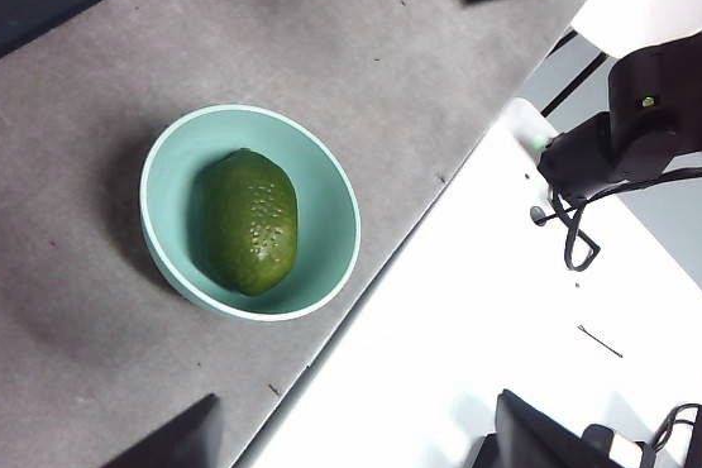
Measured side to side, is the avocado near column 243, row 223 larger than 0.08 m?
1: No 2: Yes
1: No
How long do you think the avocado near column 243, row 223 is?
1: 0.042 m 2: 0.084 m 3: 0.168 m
2: 0.084 m
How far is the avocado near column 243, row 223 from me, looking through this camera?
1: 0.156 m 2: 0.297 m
2: 0.297 m
